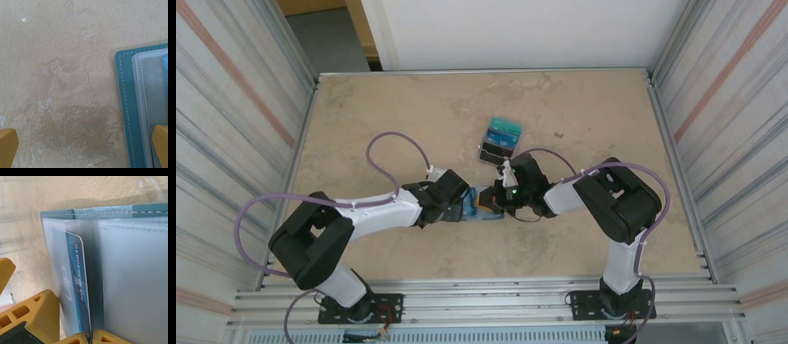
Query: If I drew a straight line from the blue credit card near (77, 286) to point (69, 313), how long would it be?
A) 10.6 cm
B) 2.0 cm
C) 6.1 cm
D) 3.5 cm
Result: D) 3.5 cm
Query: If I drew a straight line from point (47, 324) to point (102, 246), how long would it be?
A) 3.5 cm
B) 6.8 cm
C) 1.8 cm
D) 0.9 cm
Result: B) 6.8 cm
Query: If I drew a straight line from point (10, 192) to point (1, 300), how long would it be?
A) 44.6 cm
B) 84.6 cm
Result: A) 44.6 cm
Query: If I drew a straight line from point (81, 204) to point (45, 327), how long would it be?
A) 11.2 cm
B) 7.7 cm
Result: B) 7.7 cm
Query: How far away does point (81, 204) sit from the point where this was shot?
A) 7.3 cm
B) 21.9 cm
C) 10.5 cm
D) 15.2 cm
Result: C) 10.5 cm
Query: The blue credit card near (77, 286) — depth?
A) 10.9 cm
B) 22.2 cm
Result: A) 10.9 cm
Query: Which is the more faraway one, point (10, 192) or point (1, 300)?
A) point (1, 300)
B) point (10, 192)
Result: A) point (1, 300)
